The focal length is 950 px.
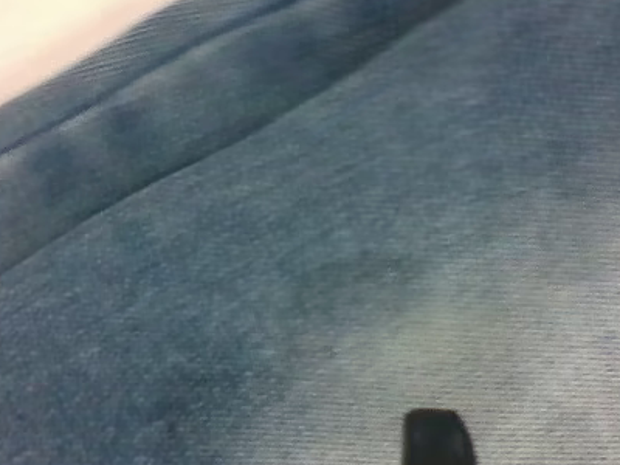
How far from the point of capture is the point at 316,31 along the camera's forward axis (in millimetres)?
189

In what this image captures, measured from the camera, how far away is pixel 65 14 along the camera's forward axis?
194mm

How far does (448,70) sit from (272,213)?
0.142 feet

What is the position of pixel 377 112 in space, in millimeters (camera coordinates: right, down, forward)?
(13, -23, 183)

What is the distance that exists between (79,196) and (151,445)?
5.4cm

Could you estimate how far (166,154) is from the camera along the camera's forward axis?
0.20 m

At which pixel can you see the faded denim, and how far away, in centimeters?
[577, 275], 18.1 centimeters

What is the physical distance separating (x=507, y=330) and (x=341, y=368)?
0.03 m

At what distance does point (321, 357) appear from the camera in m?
0.18

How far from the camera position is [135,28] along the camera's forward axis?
19.3cm

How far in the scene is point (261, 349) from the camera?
7.26 inches

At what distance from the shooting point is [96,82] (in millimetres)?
195

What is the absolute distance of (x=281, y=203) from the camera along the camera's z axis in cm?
18.5

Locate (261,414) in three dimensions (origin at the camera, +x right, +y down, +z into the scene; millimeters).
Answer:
(-10, 36, 184)
